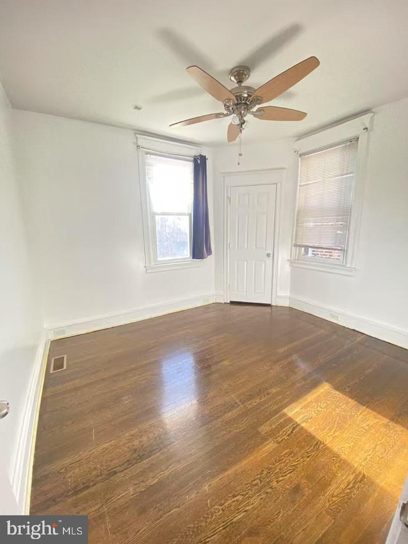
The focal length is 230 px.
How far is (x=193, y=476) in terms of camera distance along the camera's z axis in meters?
1.30

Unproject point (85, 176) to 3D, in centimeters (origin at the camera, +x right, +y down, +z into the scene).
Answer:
(-146, -117, 284)

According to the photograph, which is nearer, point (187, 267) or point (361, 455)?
point (361, 455)

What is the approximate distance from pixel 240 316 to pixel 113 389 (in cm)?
210

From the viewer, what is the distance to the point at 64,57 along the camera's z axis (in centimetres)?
173

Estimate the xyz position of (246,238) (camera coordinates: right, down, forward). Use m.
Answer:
(0.72, -0.57, 3.92)

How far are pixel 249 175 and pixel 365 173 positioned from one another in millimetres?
1591

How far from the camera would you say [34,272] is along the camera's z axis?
8.70ft

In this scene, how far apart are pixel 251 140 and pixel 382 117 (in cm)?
158

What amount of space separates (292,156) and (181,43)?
2.44 meters

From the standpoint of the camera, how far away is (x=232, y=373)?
7.15ft

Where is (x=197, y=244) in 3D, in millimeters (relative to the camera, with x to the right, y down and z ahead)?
(-98, -444, 3725)

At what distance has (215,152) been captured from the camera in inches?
150

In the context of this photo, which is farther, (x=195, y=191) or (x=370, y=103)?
(x=195, y=191)

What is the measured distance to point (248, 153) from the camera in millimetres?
3646

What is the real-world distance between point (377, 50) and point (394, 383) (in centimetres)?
266

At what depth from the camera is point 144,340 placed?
2824 millimetres

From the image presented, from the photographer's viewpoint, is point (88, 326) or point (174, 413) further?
point (88, 326)

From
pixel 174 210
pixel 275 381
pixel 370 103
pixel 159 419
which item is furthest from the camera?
pixel 174 210

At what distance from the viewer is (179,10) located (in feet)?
4.50

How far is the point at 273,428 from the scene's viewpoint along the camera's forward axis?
5.20ft

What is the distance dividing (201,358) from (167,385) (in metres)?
0.51

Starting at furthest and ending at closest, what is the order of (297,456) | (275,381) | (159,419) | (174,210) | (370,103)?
(174,210) > (370,103) > (275,381) > (159,419) > (297,456)
